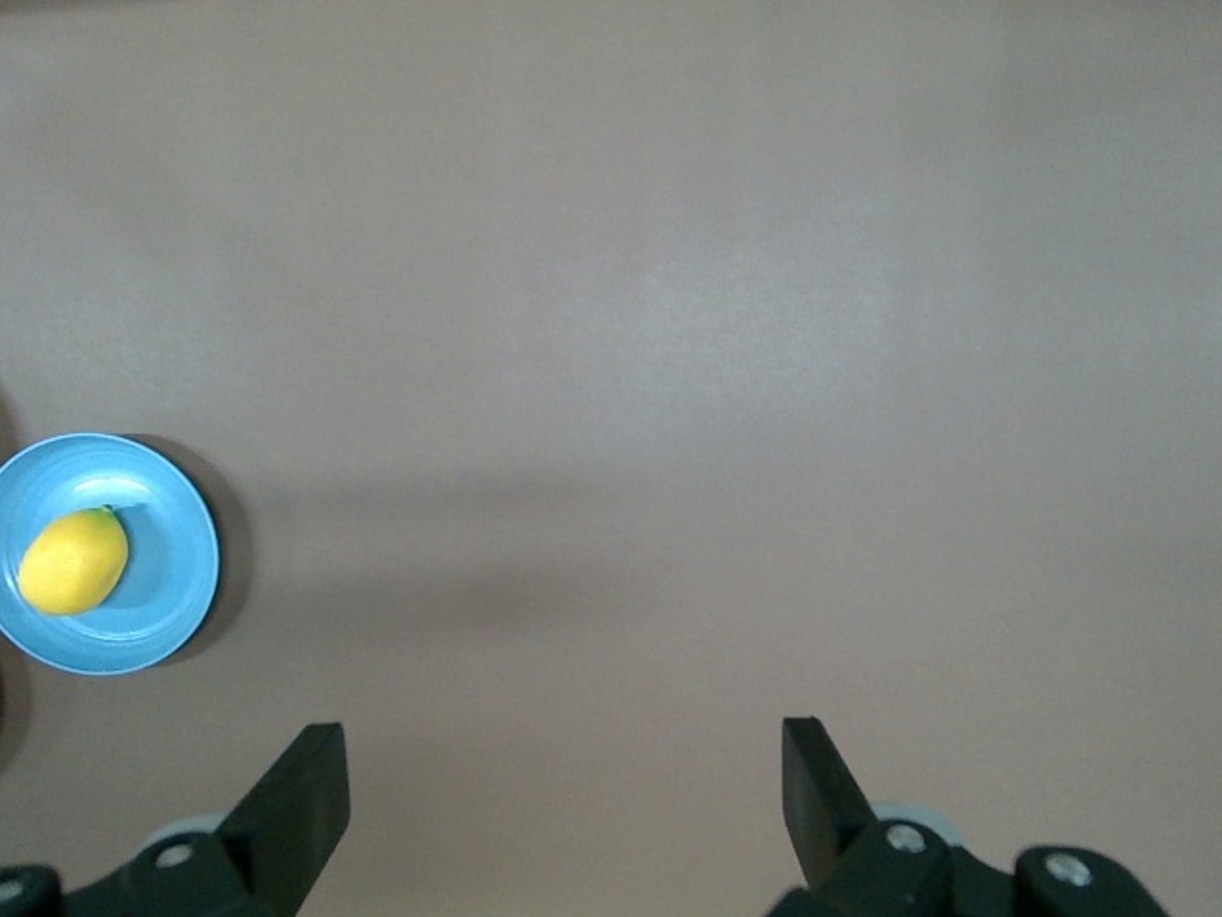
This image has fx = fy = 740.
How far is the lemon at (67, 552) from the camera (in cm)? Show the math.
True size ≈ 7.1 cm
Edges: (52, 522), (94, 606)
Size in the image = sqrt((94 - 52)^2 + (606 - 522)^2) = 94 px
Depth = focal length * true size / size in the image = 740 * 7.1 / 94 = 55.9 cm
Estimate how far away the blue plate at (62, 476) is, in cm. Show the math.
True size ≈ 19.4 cm
Edges: (109, 436), (109, 673)
Size in the image = 673 - 436 = 237 px
Depth = focal length * true size / size in the image = 740 * 19.4 / 237 = 60.6 cm
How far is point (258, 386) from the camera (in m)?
0.599
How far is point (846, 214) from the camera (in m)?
0.586
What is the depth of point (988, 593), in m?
0.612
